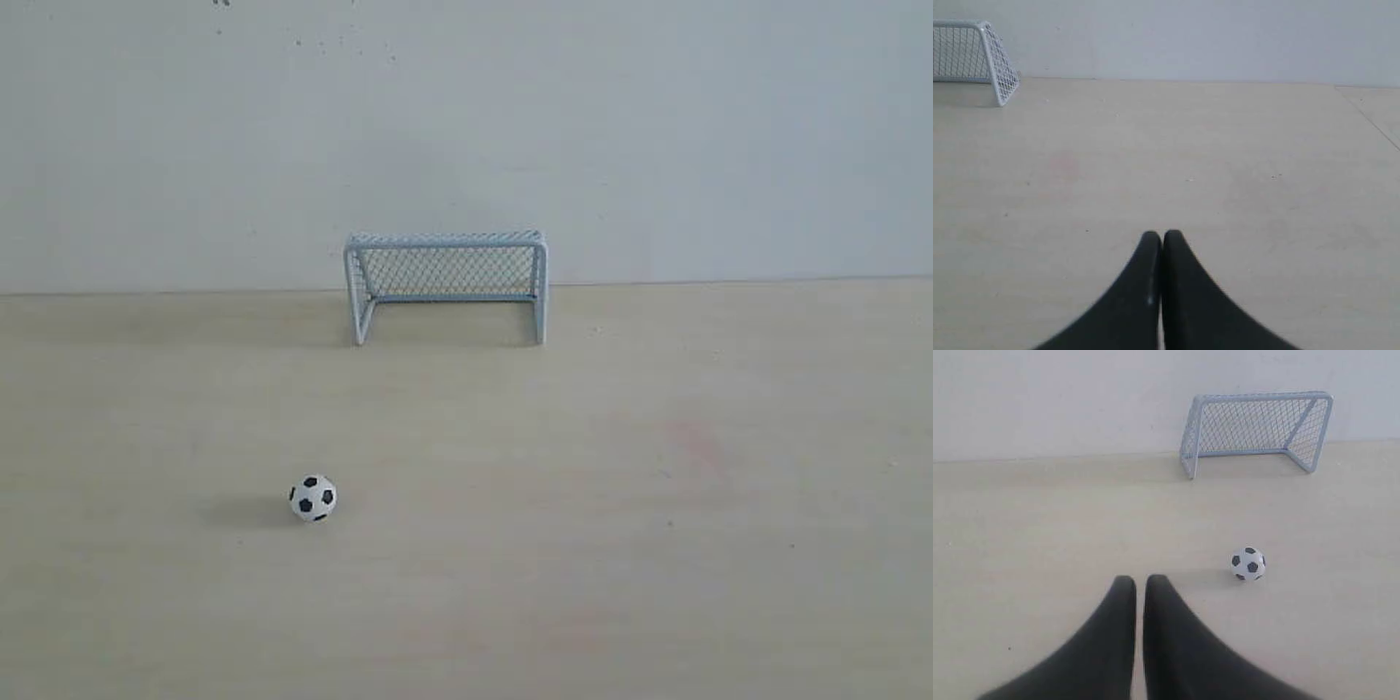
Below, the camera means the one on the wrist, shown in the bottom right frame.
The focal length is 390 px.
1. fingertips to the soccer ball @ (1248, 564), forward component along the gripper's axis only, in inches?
about 9.6in
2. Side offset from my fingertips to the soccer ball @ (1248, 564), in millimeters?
103mm to the right
